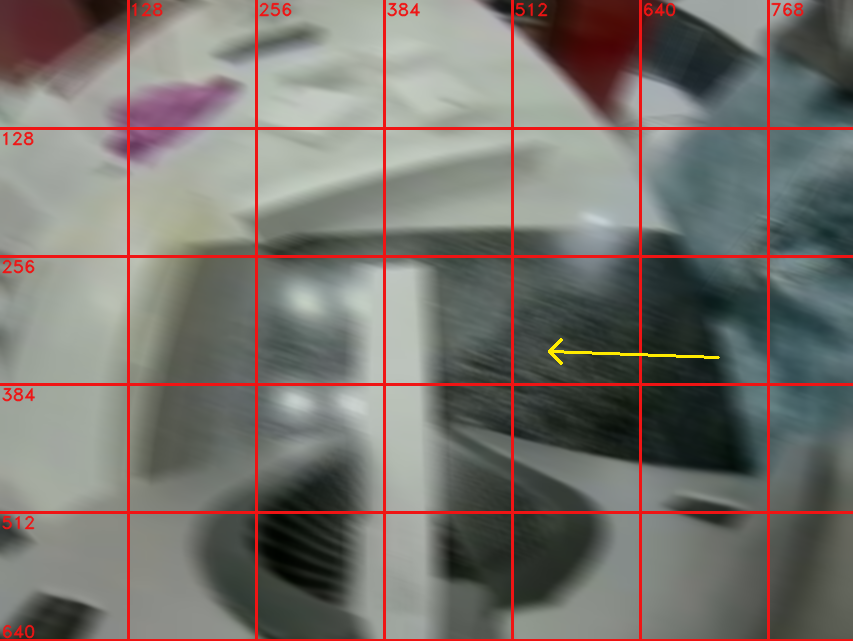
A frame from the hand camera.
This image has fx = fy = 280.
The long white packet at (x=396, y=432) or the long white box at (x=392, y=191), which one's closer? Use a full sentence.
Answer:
Weighing the long white box at (x=392, y=191) against the long white packet at (x=396, y=432) for camera distance, the nearer is the long white packet.
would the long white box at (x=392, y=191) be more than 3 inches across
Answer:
no
